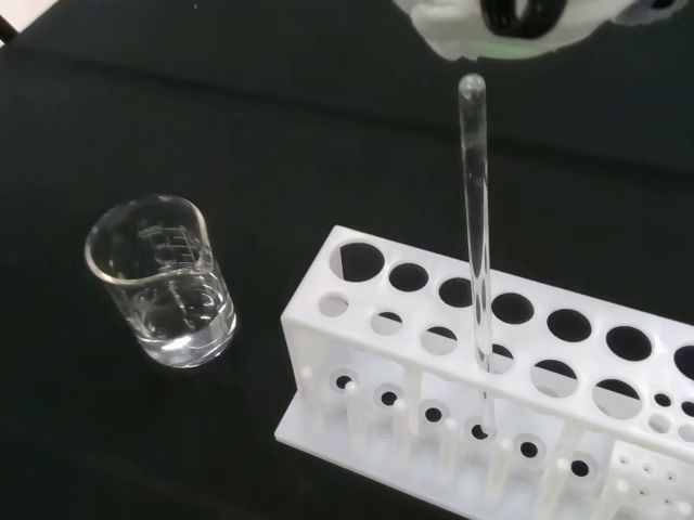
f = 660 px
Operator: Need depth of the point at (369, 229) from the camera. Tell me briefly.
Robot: 50.4 centimetres, roughly.
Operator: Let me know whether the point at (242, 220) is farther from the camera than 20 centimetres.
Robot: Yes.
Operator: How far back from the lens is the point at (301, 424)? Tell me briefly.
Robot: Somewhere near 40.0 centimetres.
